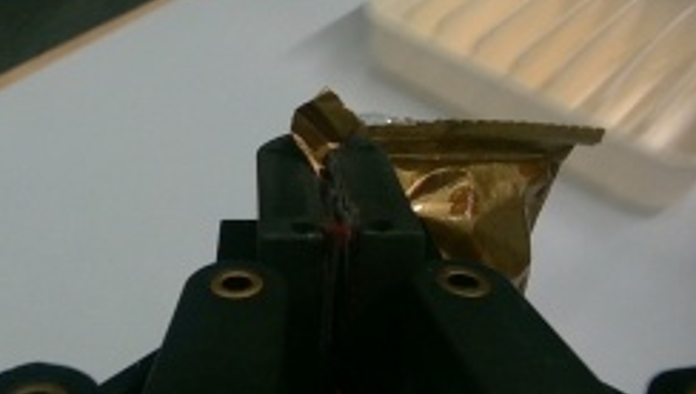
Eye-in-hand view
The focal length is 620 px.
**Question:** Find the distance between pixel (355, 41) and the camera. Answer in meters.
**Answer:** Roughly 0.478m.

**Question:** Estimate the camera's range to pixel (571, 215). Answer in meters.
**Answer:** Approximately 0.377m.

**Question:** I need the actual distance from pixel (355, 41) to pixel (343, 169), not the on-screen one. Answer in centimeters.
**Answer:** I get 40.4cm.

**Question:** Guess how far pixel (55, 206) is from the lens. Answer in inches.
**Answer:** 13.8in from the camera.

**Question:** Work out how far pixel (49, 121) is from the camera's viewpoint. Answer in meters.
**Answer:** It's 0.396m away.

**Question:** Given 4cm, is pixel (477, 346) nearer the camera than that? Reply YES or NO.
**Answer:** NO

